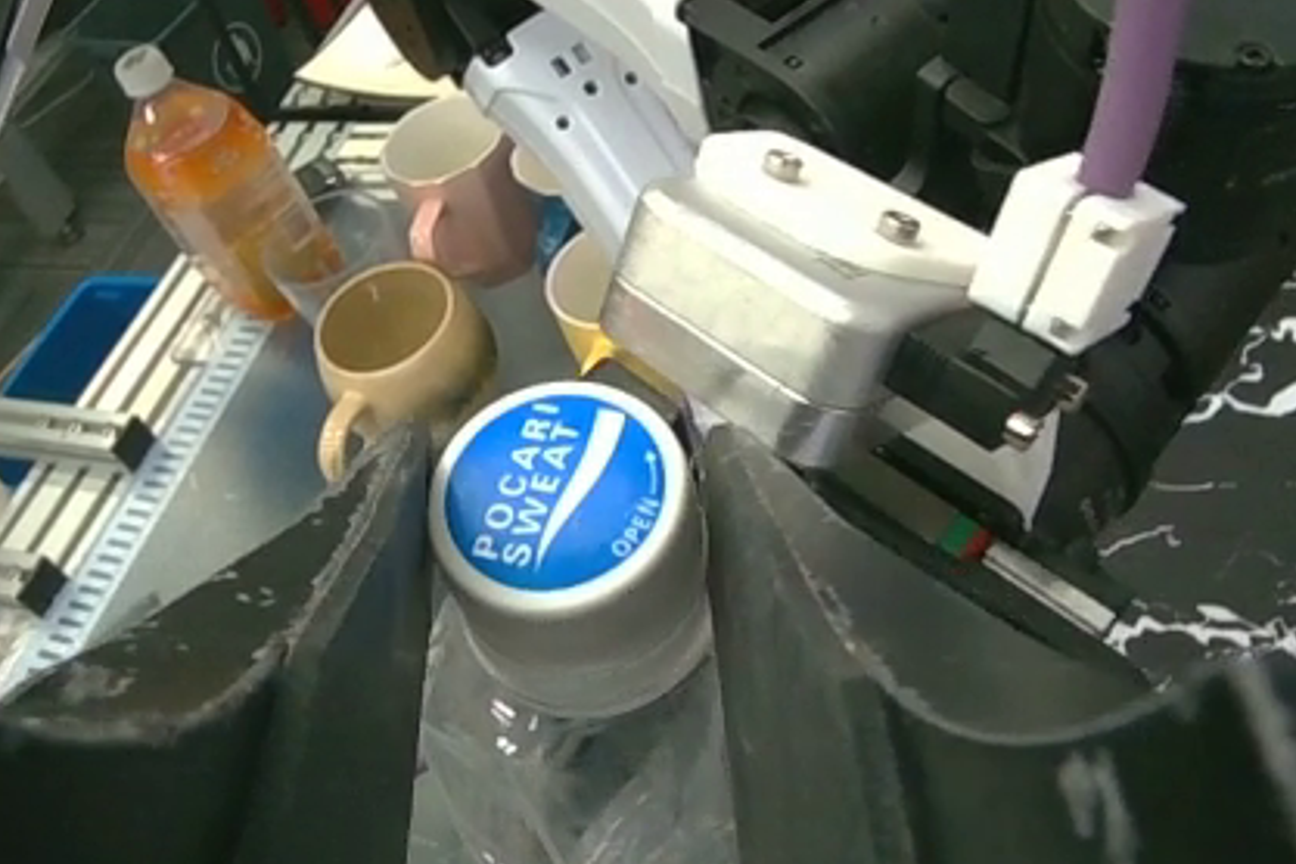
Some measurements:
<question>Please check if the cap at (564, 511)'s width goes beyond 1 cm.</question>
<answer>yes</answer>
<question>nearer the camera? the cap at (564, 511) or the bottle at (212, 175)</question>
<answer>Going with the cap.</answer>
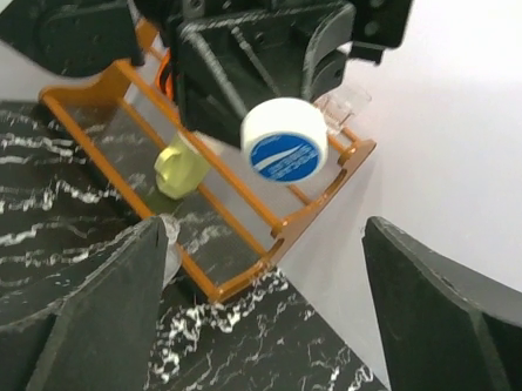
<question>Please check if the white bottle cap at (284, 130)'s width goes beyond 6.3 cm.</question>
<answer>no</answer>
